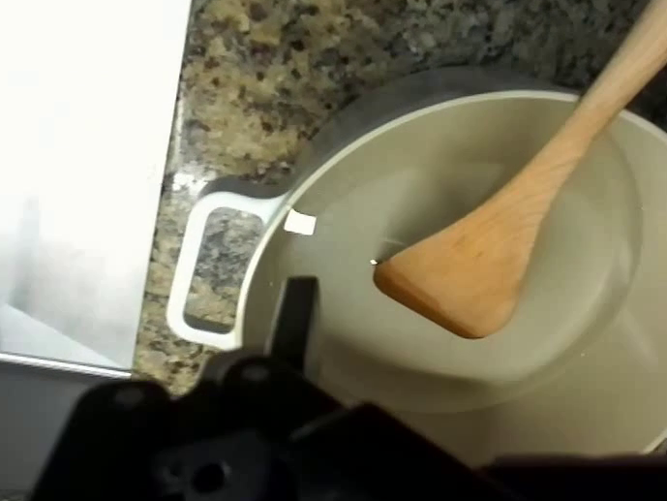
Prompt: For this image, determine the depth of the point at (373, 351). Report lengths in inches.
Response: 17.4 in.

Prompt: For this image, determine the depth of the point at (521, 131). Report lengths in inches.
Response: 14.1 in.

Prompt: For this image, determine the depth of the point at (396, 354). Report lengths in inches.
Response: 17.4 in.

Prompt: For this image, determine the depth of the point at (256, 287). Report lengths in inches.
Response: 13.3 in.

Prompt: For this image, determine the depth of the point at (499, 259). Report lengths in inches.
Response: 13.7 in.

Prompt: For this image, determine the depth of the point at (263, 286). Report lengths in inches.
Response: 14.0 in.

